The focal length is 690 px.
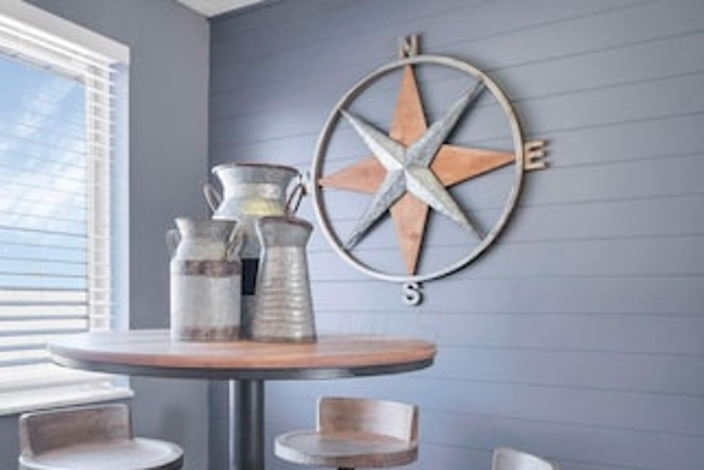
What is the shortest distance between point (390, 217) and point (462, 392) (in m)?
0.67

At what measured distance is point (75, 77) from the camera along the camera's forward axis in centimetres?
255

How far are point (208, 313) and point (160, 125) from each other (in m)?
1.58

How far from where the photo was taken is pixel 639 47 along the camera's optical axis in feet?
7.12

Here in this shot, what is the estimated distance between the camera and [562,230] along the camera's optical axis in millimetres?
2214

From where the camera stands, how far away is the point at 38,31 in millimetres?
2316

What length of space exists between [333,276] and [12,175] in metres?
1.18

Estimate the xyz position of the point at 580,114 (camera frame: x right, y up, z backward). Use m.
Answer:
(0.69, 0.35, -2.23)

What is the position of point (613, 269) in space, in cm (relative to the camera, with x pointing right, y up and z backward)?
(78, -12, -213)

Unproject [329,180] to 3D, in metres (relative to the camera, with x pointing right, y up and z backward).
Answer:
(-0.09, 0.20, -2.66)

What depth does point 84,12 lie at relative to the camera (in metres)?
2.49

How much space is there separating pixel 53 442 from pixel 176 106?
1530 mm

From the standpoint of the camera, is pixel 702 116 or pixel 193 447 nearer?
pixel 702 116

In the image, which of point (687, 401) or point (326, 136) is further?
point (326, 136)

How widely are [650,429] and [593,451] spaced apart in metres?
0.18

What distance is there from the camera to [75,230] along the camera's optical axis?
8.15 ft

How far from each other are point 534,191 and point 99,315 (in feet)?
5.30

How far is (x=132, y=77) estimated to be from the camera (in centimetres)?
266

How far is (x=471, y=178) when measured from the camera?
238 centimetres

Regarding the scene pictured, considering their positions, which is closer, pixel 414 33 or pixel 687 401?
pixel 687 401

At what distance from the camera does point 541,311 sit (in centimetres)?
222
